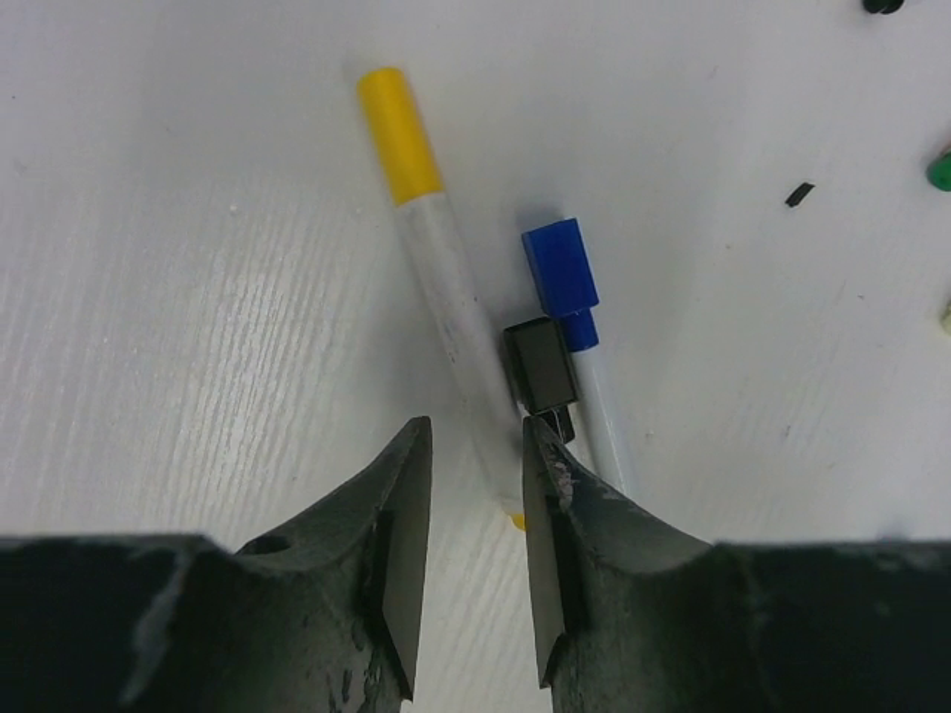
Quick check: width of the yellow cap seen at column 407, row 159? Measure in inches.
0.5 inches.
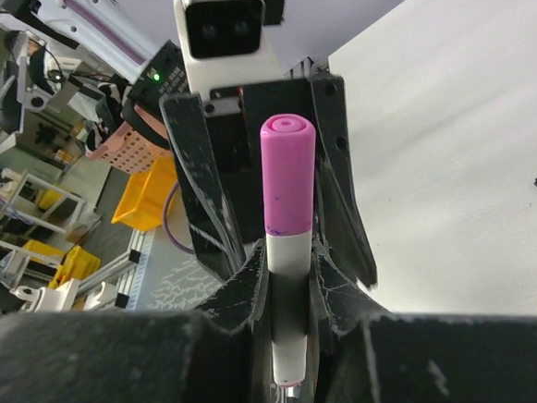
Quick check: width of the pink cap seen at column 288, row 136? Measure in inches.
0.5 inches.
